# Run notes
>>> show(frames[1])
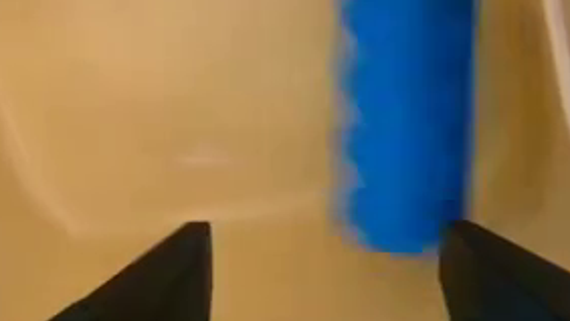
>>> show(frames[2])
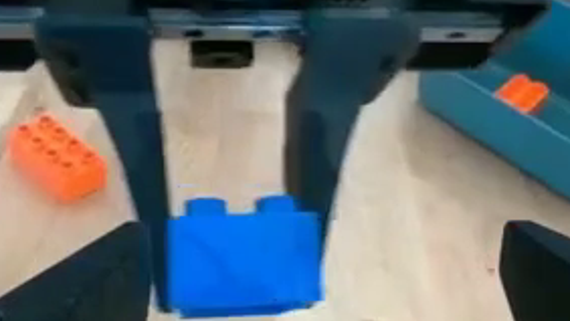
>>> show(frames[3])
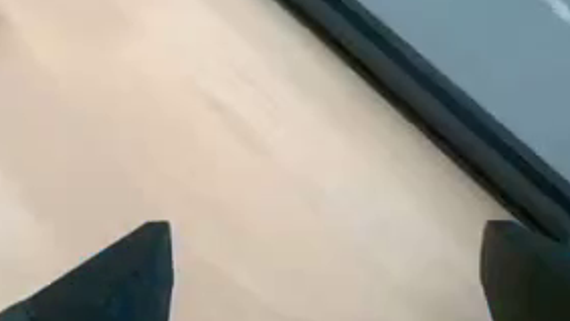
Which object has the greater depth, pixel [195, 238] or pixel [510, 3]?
pixel [510, 3]
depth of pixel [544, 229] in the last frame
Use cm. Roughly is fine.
approx. 28 centimetres
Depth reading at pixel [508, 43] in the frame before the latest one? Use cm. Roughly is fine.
approx. 21 centimetres
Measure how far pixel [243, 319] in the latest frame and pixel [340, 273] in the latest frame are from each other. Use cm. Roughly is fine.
approx. 4 centimetres
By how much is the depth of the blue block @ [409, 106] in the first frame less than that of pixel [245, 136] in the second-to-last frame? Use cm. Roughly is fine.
32 centimetres
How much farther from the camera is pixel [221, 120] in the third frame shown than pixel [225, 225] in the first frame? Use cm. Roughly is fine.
7 centimetres
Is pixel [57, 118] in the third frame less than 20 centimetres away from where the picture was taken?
no
